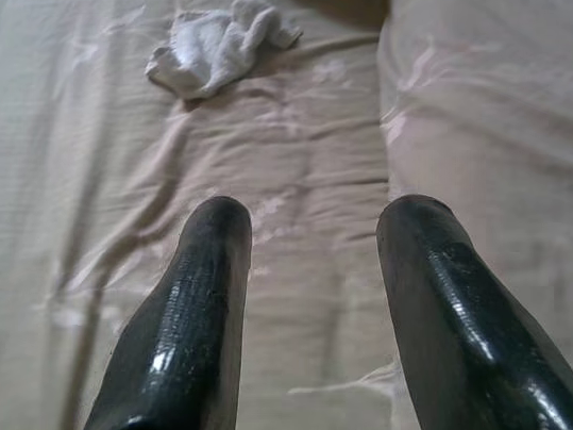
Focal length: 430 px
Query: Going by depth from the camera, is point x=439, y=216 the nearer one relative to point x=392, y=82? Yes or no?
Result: Yes
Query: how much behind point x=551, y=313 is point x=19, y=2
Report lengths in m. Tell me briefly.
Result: Something like 0.407 m.
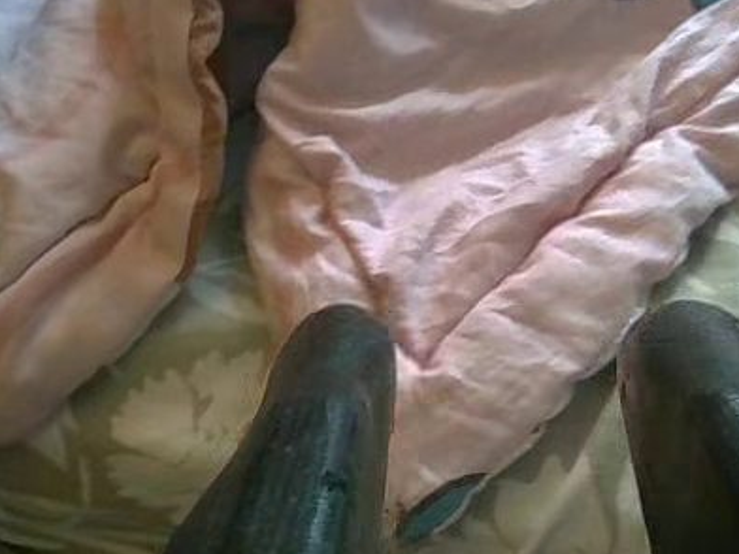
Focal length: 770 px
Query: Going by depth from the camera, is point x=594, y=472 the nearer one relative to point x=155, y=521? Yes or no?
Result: Yes
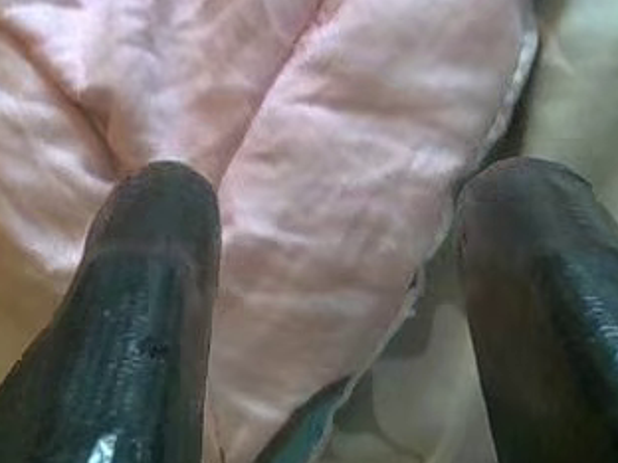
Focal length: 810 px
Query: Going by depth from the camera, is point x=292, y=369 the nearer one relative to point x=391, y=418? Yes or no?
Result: Yes
